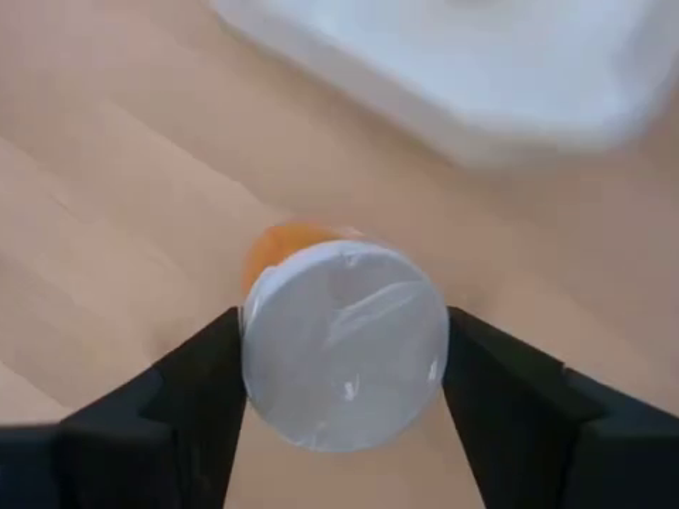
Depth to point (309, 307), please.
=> Around 8.7 centimetres.
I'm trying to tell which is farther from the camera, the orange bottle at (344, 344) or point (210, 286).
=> Point (210, 286).
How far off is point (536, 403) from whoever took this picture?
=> Around 6.9 centimetres.
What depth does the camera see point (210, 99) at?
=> Around 22.9 centimetres.
